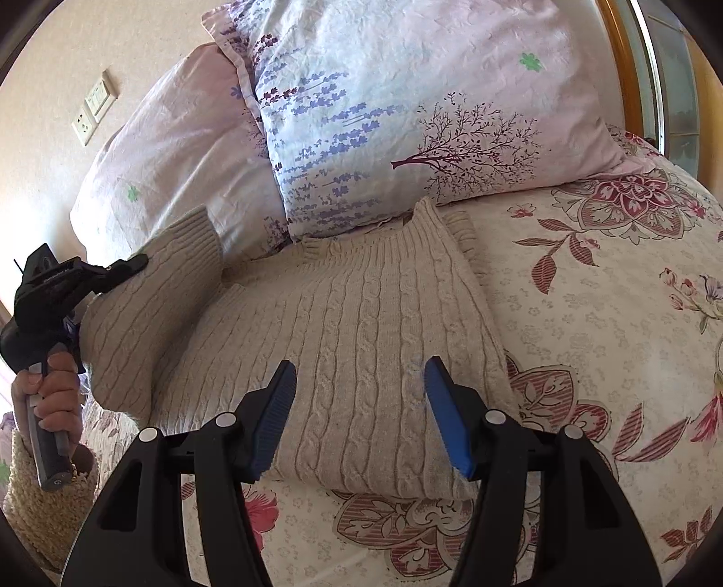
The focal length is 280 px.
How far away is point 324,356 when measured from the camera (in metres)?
0.172

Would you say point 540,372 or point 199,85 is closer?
point 540,372

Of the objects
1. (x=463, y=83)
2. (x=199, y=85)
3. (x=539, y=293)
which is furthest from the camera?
(x=199, y=85)

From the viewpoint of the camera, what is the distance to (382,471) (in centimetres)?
11.0

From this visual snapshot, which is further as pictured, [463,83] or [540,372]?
[463,83]

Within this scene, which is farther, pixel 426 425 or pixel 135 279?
pixel 135 279

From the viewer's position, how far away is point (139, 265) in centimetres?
18.7

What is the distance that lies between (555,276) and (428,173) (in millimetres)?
142

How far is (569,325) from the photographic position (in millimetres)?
133

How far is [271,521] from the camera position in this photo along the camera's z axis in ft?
0.393

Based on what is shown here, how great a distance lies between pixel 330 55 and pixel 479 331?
0.944 ft

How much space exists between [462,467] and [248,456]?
0.201 ft

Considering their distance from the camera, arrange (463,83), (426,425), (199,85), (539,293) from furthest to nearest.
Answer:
(199,85) → (463,83) → (539,293) → (426,425)

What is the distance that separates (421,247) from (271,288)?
0.154 meters

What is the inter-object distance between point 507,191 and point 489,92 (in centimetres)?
9.9

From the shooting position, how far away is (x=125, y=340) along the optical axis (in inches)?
6.17

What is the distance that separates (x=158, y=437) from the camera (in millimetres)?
61

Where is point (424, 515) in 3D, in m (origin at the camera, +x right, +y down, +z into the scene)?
(0.030, 0.105, 0.100)

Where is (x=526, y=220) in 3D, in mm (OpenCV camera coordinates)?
(146, -65, 212)

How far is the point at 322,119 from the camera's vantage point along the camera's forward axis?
0.776 feet

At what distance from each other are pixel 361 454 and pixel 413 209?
23.0cm

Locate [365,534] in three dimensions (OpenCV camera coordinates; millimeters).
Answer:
(2, 121, 102)

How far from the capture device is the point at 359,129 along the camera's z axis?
228mm
